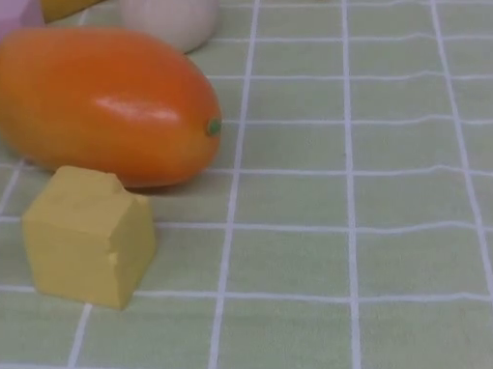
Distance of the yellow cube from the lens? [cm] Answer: 30 cm, roughly.
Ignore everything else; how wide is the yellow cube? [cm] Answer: 5 cm wide.
